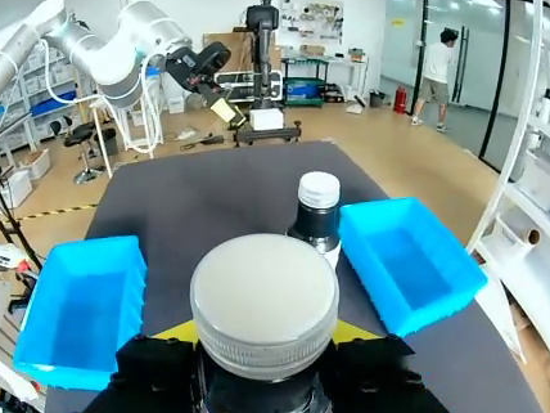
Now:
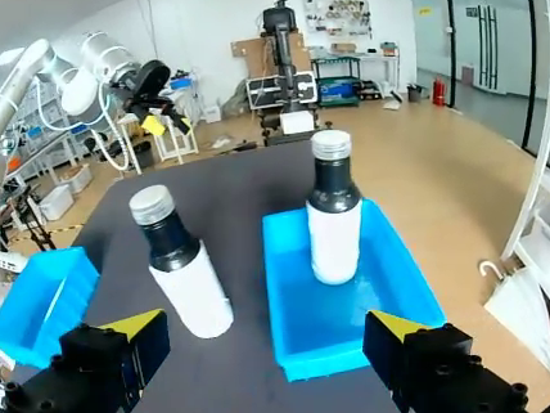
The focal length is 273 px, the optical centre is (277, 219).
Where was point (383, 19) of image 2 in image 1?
[355, 27]
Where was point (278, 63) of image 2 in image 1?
[255, 60]
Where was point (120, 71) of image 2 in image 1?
[175, 45]
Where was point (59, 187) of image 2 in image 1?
[19, 172]
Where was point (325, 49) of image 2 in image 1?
[295, 50]
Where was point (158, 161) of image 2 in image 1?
[122, 149]
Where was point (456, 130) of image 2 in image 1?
[415, 137]
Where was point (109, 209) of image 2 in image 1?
[126, 194]
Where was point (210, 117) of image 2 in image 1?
[173, 108]
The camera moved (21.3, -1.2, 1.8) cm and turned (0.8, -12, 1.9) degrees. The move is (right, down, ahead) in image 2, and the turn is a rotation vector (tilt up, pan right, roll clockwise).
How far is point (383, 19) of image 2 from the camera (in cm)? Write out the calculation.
Match in image 1: (355, 27)
Lens distortion: too large to triangulate
Depth ≈ 342.4 cm
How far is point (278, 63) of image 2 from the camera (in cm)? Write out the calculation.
Match in image 1: (255, 60)
Lens distortion: too large to triangulate
Depth ≈ 227.3 cm
